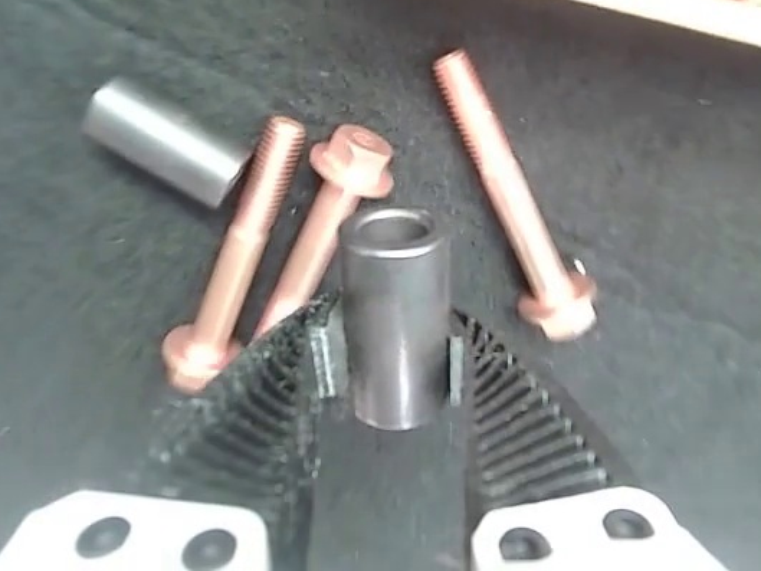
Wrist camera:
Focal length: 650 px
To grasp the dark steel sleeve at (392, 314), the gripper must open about 0.020 meters.
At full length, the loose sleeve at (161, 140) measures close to 0.038 meters.
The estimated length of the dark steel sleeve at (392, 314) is 0.043 meters.
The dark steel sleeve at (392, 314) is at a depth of 0.118 meters.
